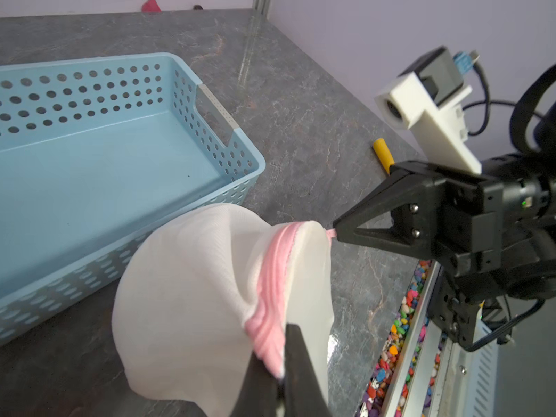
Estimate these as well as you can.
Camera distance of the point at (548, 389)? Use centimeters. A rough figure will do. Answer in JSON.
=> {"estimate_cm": 36}
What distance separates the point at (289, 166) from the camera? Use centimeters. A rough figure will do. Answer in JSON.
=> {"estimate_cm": 40}
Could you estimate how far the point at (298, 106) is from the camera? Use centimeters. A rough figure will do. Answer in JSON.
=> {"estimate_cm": 51}
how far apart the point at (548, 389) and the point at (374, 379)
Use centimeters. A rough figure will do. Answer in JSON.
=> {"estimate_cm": 30}
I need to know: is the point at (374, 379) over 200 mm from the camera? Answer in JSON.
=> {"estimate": true}
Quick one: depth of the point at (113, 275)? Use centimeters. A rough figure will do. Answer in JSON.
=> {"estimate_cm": 22}
